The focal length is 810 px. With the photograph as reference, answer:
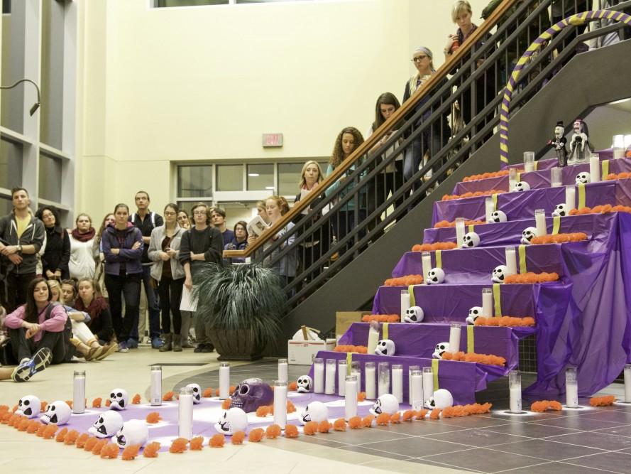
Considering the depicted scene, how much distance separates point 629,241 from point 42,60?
1001 cm

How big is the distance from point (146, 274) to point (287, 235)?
232cm

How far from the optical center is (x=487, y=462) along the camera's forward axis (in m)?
3.08

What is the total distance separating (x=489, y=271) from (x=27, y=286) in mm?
4721

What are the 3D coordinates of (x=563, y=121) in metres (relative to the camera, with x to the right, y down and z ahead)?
(2.06, -0.95, 6.72)

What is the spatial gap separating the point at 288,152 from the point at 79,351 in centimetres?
603

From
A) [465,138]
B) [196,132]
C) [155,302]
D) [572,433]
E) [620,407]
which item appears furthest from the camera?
[196,132]

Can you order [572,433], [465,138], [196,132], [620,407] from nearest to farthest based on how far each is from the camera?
[572,433]
[620,407]
[465,138]
[196,132]

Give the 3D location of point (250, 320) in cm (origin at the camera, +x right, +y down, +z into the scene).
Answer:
(-60, 76, 744)

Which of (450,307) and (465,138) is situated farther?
(465,138)

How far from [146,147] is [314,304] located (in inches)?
260

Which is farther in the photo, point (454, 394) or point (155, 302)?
point (155, 302)

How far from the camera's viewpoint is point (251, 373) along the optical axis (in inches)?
251

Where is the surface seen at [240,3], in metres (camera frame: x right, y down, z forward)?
(-1.22, -3.81, 13.31)

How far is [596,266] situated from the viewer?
490cm

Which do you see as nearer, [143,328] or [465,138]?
[465,138]

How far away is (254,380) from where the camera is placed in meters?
4.42

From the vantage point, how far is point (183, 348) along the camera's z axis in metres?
9.07

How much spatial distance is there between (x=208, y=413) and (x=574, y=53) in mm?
4498

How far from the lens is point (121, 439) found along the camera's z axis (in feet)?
11.1

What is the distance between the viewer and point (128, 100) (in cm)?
1333

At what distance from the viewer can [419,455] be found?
10.6 ft

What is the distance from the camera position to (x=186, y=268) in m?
8.63
